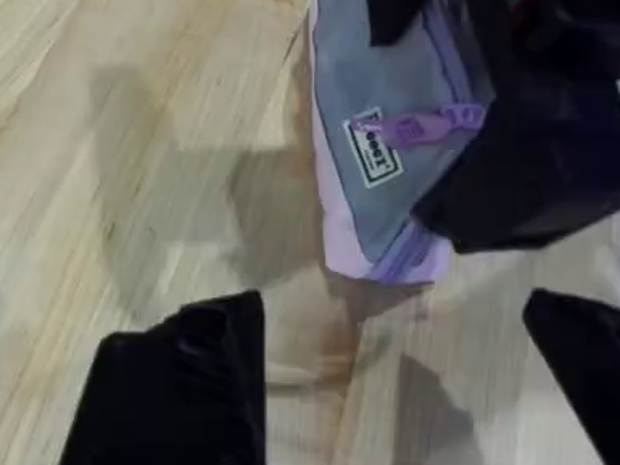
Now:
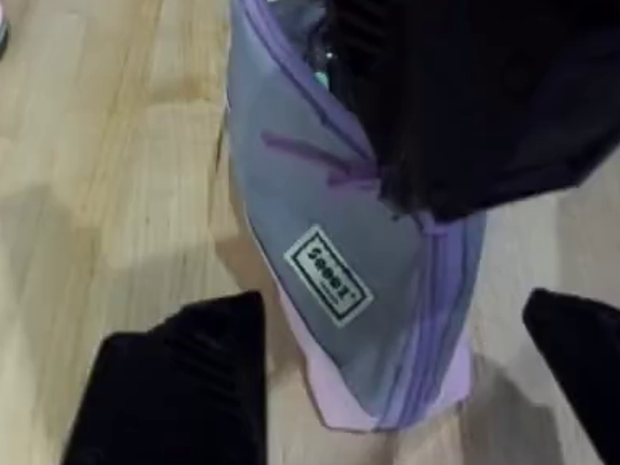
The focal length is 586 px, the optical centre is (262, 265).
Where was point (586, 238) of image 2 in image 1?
hidden
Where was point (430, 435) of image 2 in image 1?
[403, 299]
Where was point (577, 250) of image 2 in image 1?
hidden
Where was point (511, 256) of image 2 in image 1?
hidden
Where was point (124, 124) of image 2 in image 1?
[217, 2]
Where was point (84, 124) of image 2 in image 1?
out of view
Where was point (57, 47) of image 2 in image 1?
out of view
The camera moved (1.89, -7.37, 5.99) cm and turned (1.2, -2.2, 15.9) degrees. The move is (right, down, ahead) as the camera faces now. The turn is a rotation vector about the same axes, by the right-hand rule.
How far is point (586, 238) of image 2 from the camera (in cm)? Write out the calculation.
Match in image 1: hidden, so can't triangulate
Estimated depth ≈ 30.3 cm
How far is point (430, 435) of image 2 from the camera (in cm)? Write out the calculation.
Match in image 1: (403, 299)
Lens distortion: small
With the camera's turn undone = (403, 299) rotated by (-1.2, 2.2, -15.9) degrees = (433, 268)
Parallax in y = 268 - 435 = -167 px
Pixels from centre = 268 - 265 = 3 px
Depth = (focal length · move down - pixels from centre · move ahead) / parallax = (586 · (-7.37) - 3 · 5.99) / (-167) = (-4318.82 - 17.97) / (-167) = -4336.79 / (-167) = 26.0 cm
